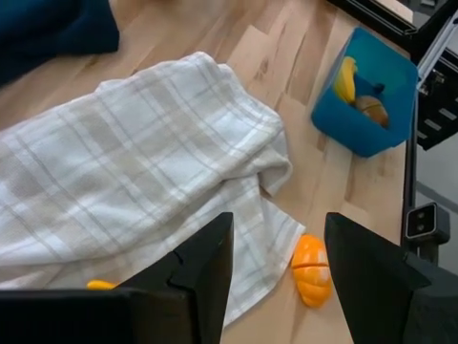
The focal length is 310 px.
(1) Relative to the TCP, is the white checked cloth seen at (88, 187) off to the right? Return JSON.
Solution: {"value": false}
(2) how far sideways is the dark navy cloth seen at (10, 33) from the tool tip
In millimetres, please. Return JSON. Use signs: + is right.
Solution: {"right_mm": -250}
(3) From the tips of the fingers, how far forward along the approach axis is the white checked cloth seen at (88, 187), in millimetres? Return JSON.
Solution: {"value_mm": 155}
(4) Which direction along the image's vertical axis must the gripper shift to point at the dark navy cloth seen at (10, 33)? Return JSON.
Solution: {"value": "up"}
(5) What's the approach distance from the fingertips to the dark navy cloth seen at (10, 33), in millimetres? Return JSON.
Solution: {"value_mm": 227}
